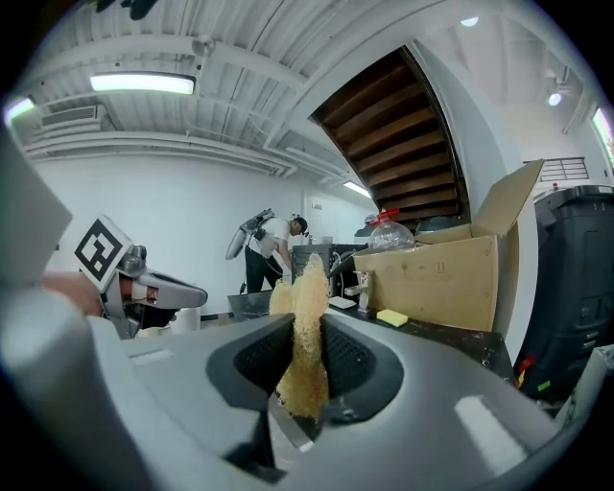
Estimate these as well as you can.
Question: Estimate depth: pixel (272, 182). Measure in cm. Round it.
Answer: approximately 268cm

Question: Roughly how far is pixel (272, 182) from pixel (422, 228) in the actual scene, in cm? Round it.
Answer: approximately 256cm

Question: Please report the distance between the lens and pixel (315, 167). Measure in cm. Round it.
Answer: approximately 247cm

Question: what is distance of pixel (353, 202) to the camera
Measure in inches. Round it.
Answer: approximately 157in

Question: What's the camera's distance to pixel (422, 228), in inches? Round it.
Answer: approximately 46in

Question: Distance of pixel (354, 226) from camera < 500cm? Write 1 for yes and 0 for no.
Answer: 1

